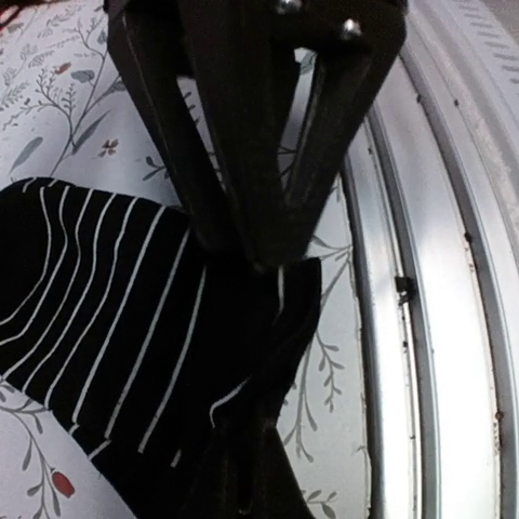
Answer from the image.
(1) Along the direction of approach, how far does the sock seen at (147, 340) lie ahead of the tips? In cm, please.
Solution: 3 cm.
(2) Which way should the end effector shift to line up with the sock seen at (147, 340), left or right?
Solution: Left.
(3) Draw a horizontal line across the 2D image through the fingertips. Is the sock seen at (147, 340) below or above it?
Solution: Above.
